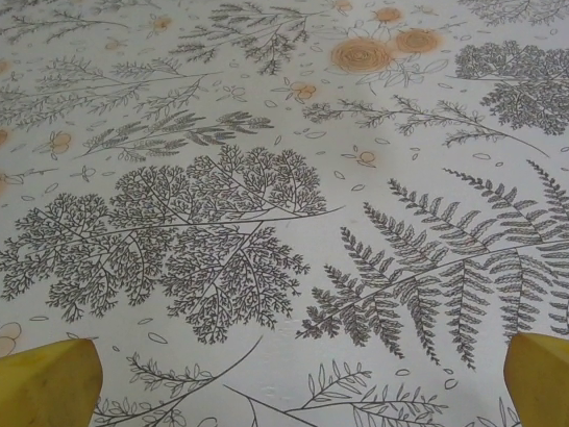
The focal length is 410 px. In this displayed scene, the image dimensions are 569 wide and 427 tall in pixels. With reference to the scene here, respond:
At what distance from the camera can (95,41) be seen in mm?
302

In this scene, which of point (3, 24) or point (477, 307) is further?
point (3, 24)

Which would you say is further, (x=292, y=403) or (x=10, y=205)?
(x=10, y=205)

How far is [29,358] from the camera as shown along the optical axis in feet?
0.274

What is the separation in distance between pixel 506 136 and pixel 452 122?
0.096ft

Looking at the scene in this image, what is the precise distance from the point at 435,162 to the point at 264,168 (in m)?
0.089

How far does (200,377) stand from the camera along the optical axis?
0.154 m

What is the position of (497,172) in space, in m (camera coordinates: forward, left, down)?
(0.200, -0.107, -0.021)

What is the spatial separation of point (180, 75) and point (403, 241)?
0.182 metres

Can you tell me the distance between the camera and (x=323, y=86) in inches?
9.85

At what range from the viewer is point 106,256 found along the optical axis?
0.189 meters

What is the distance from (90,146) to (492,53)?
257 millimetres

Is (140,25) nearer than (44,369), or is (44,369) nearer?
(44,369)

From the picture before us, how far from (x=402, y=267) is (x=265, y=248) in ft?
0.200

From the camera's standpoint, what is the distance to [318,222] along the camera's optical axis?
0.625ft

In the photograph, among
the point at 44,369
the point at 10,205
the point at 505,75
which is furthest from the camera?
the point at 505,75

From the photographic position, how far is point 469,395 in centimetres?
14.2

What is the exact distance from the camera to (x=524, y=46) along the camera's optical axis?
10.27 inches

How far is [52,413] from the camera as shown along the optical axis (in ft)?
0.262

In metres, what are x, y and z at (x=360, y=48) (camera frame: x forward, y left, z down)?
(0.272, -0.051, -0.112)

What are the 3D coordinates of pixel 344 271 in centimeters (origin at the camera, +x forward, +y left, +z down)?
(17.5, -2.6, 2.5)

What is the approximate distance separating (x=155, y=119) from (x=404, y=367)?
0.624 feet

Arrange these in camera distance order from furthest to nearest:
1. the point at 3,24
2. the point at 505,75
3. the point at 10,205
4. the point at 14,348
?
the point at 3,24 → the point at 505,75 → the point at 10,205 → the point at 14,348
